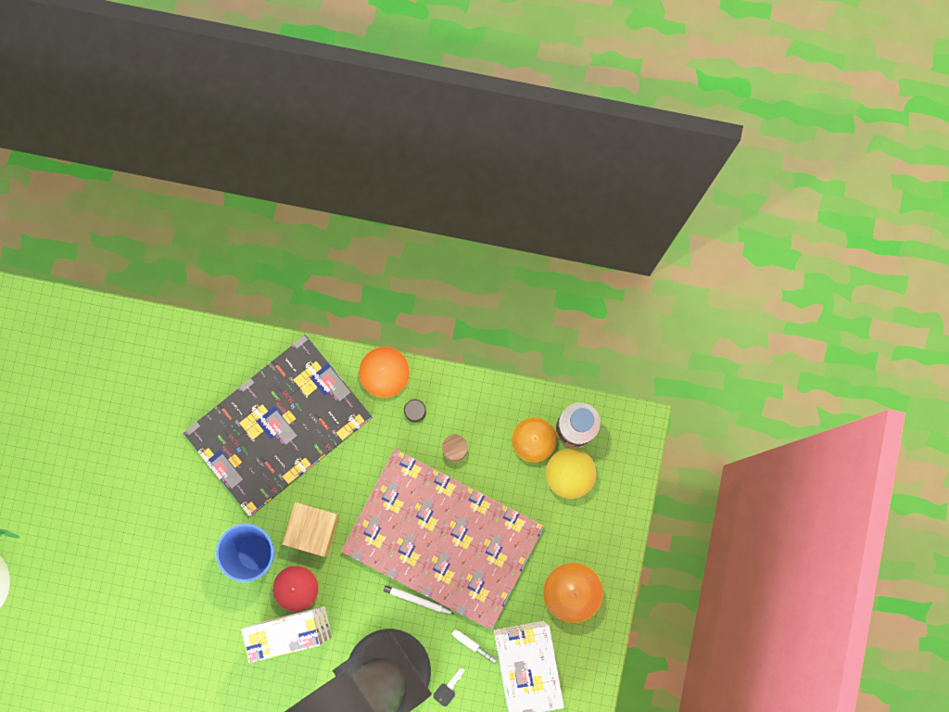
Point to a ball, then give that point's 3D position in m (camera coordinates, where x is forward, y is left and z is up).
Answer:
(571, 473), at (2.152, -0.126, -0.152)

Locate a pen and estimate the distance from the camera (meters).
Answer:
(416,600), 2.189 meters

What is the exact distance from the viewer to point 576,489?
2.159 m

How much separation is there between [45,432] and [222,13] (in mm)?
1289

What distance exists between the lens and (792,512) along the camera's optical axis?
237.6cm

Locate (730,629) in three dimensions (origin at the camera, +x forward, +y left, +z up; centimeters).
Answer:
(270.3, -41.9, -44.6)

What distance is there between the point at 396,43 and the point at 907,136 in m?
1.016

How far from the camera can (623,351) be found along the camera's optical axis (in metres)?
3.174

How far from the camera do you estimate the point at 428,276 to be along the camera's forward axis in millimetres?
3189

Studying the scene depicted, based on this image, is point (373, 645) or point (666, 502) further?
point (666, 502)

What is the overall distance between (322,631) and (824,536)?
0.655 metres

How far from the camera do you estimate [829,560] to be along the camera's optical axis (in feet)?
6.802

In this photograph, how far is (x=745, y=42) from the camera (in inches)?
127.89

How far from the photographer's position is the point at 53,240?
3.193 meters

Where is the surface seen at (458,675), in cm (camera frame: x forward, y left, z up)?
(218.4, 2.1, -42.1)

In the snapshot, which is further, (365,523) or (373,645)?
(365,523)

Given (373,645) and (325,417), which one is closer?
(373,645)

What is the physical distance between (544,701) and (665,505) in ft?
3.776

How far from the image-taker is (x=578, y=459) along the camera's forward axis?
7.089 feet
